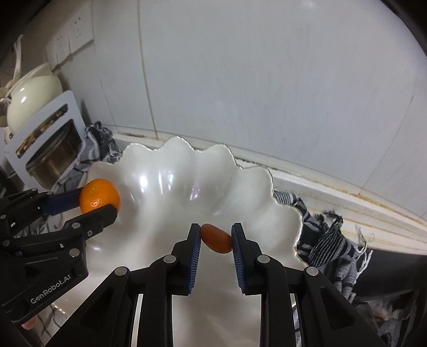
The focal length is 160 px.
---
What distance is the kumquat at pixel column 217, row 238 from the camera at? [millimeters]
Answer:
Maybe 111 millimeters.
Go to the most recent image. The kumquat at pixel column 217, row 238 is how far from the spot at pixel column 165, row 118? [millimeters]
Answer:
About 188 millimeters, straight-line.
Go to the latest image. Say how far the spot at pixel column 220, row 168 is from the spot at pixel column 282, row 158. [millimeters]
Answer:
They're about 83 millimeters apart.
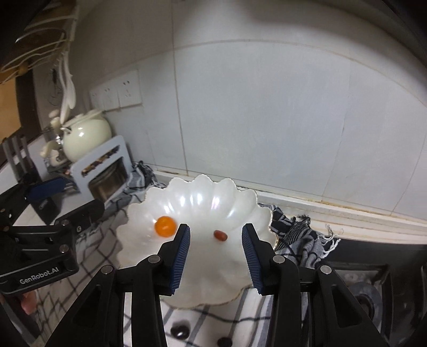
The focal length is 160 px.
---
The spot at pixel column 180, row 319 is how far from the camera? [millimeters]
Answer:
That's 190 millimeters.
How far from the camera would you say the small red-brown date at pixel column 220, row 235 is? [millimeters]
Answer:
306 millimeters from the camera.
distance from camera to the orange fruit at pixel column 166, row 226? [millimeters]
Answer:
Estimated at 303 millimeters.
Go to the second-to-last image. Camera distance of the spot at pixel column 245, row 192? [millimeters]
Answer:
The depth is 193 millimeters.
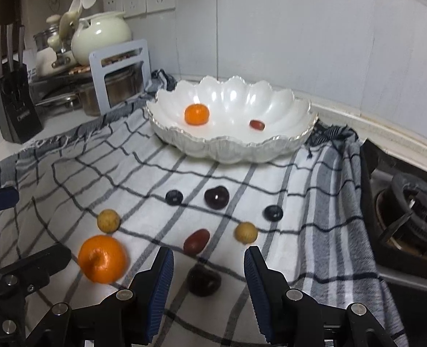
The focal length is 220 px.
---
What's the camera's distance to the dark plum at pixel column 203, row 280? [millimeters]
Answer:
Roughly 171 millimeters.
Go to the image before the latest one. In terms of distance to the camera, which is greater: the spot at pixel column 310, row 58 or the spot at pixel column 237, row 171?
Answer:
The farther one is the spot at pixel column 237, row 171.
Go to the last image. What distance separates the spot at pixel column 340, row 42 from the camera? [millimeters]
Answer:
340 millimeters from the camera.
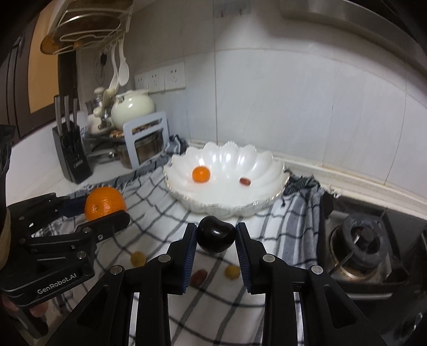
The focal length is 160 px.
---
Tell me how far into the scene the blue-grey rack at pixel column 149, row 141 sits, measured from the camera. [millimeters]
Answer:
I'd estimate 507 millimeters.
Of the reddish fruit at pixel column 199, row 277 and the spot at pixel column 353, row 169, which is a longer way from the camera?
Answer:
The spot at pixel column 353, row 169 is deeper.
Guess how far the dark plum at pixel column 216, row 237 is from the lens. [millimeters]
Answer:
Looks like 112 millimeters.
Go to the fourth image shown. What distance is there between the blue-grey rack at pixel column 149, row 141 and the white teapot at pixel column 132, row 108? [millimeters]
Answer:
It's about 129 millimeters.
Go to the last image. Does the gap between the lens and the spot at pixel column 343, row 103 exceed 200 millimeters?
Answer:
yes
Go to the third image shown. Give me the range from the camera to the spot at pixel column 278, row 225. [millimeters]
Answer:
I'd say 238 millimeters.
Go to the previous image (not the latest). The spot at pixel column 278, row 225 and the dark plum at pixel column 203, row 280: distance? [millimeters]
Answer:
~109 millimeters
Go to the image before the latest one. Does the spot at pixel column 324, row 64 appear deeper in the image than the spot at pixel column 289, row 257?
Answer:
yes
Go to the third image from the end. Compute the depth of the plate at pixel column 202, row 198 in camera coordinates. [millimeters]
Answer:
Approximately 375 millimeters.
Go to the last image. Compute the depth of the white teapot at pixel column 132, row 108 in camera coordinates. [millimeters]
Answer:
Somewhere near 431 millimeters.
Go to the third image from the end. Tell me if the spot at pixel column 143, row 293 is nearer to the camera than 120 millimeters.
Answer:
yes
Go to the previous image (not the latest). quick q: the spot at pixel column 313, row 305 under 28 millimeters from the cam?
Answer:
no
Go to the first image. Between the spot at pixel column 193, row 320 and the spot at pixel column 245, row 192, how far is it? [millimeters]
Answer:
Just about 159 millimeters.
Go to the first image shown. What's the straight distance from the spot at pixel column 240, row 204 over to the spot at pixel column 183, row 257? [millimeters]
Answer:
Best guess: 131 millimeters.
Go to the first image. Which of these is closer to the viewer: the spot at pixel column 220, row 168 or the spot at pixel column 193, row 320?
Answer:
That would be the spot at pixel column 193, row 320.
